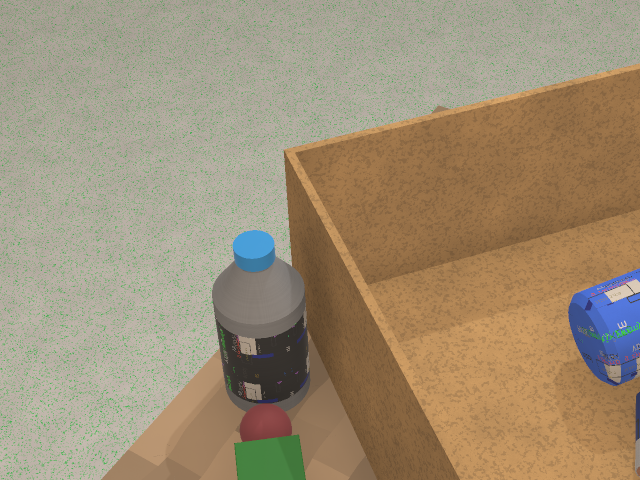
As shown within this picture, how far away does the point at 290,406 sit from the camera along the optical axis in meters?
0.82

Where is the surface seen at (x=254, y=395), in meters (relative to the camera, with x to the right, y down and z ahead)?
(-0.051, 0.121, 0.807)

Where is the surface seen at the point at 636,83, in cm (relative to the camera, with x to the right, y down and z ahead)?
(26.6, -13.2, 87.1)

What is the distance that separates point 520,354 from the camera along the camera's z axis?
857mm

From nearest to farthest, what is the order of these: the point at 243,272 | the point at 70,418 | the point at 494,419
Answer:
the point at 243,272
the point at 494,419
the point at 70,418

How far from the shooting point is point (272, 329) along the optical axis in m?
0.76

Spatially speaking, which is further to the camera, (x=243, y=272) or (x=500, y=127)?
(x=500, y=127)

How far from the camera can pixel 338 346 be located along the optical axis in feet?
2.58

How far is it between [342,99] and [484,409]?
5.298 ft

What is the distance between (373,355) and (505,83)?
1797 mm

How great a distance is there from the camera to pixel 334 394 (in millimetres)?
836

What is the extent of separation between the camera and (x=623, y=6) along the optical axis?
2.62 meters

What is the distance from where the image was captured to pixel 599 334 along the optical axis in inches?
30.44

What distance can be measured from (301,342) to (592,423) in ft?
0.77

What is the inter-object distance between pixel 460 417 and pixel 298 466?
5.93 inches

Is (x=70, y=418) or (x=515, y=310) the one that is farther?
(x=70, y=418)

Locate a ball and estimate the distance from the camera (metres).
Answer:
[265,423], 0.770 metres

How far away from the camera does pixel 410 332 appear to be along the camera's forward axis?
2.881 feet
